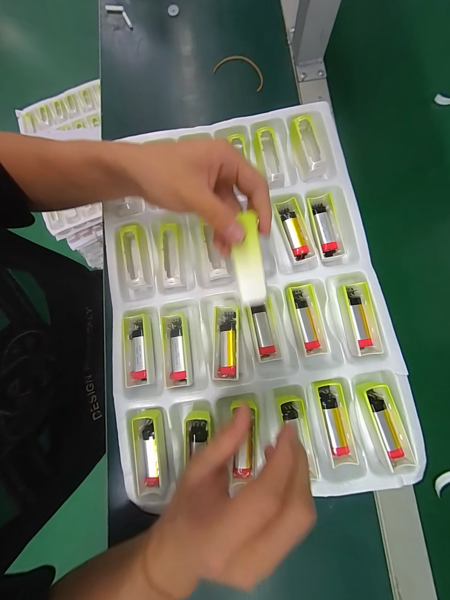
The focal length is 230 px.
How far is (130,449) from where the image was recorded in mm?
260

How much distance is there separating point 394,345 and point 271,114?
1.072 feet

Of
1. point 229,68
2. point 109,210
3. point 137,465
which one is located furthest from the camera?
point 229,68

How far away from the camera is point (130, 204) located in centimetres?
29.2

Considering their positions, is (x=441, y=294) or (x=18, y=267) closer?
(x=18, y=267)

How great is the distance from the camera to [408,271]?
0.928 meters

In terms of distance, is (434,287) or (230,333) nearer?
(230,333)

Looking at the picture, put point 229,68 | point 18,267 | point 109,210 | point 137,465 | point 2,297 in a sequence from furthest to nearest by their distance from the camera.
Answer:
point 229,68
point 109,210
point 137,465
point 18,267
point 2,297

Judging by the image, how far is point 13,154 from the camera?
22.7cm

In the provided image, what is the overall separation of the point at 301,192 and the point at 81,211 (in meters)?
0.623

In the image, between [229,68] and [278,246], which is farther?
[229,68]

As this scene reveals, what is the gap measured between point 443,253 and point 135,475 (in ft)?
3.711

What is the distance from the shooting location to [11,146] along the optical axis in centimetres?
22.8

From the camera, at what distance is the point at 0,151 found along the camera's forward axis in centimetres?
22.8

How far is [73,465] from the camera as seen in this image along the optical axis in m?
0.278

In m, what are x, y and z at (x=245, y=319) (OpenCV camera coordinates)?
(0.024, 0.022, 0.277)

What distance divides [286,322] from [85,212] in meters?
0.649

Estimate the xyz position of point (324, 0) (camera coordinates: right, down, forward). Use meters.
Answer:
(0.119, -0.359, 0.263)

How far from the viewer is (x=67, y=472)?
10.64 inches

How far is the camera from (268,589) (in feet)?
0.952

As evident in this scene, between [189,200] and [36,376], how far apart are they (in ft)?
0.723

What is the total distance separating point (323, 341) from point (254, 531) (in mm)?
178

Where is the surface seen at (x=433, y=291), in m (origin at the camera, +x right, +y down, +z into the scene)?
(0.781, -0.038, 0.885)
